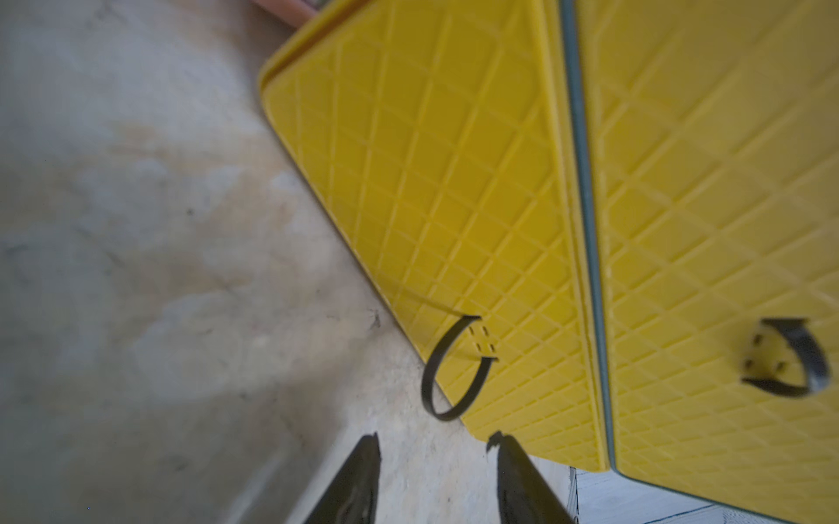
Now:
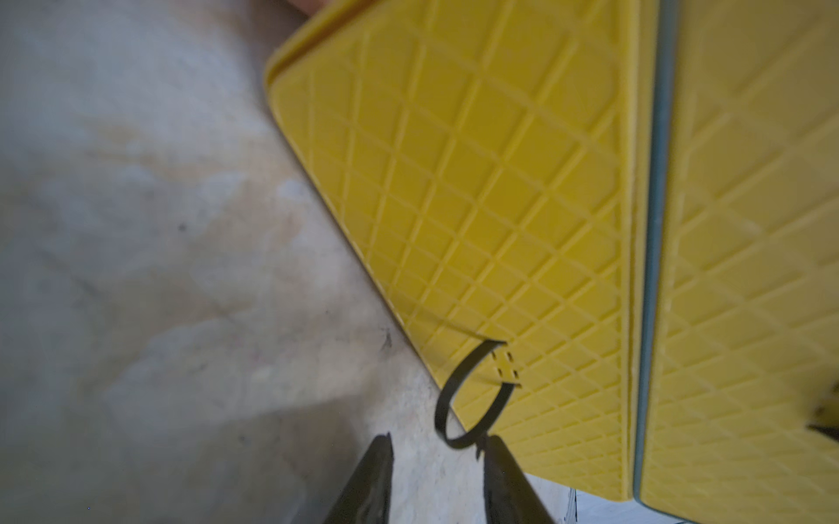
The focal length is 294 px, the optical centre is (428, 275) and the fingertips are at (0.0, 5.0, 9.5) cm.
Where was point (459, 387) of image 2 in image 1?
[441, 362]
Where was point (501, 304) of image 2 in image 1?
[471, 280]
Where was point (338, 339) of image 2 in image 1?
[328, 316]
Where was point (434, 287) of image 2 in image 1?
[413, 267]
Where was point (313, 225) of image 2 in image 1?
[304, 213]
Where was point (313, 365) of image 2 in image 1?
[306, 337]
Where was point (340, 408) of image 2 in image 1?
[331, 378]
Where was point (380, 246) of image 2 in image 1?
[364, 231]
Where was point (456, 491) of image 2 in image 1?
[447, 468]
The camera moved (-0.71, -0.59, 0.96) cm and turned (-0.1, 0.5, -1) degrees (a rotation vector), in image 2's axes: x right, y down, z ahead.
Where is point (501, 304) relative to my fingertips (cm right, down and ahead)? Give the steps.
Match in image 1: (471, 280)
Lens distortion: small
Corrected for the turn = (471, 280) rotated by (0.1, -0.5, 1) degrees = (468, 280)
Shift in x = 468 − 501 = -33 px
Pixels from centre = 468 − 428 = 40 px
Depth = (focal length × move right − pixels from centre × move ahead) / shift = (294 × (-0.71) − 40 × 0.96) / (-33) = (-208.74 − 38.4) / (-33) = -247.14 / (-33) = 7.5 cm
Right of the camera = (x − centre x) × depth / focal length = (501 − 428) × 7.5 / 294 = 1.9 cm
Down from the camera = (y − centre y) × depth / focal length = (304 − 275) × 7.5 / 294 = 0.7 cm
Offset = (right, down, depth) − fingertips = (1.9, 0.7, 7.5) − (0.0, 5.0, 9.5) = (1.9, -4.3, -2.0) cm
Between the fingers? no
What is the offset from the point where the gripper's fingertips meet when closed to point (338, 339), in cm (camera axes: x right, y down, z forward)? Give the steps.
Match in image 1: (328, 316)
Lens distortion: small
Corrected for the turn = (328, 316) rotated by (0.1, -0.5, 1) degrees = (324, 314)
Shift in y = 314 − 339 = -25 px
Pixels from centre = 314 − 275 = 39 px
Depth = (focal length × move down − pixels from centre × move ahead) / shift = (294 × (-0.59) − 39 × 0.96) / (-25) = (-173.46 − 37.44) / (-25) = -210.9 / (-25) = 8.4 cm
Right of the camera = (x − centre x) × depth / focal length = (338 − 428) × 8.4 / 294 = -2.6 cm
Down from the camera = (y − centre y) × depth / focal length = (339 − 275) × 8.4 / 294 = 1.8 cm
Offset = (right, down, depth) − fingertips = (-2.6, 1.8, 8.4) − (0.0, 5.0, 9.5) = (-2.6, -3.2, -1.1) cm
Between the fingers? no
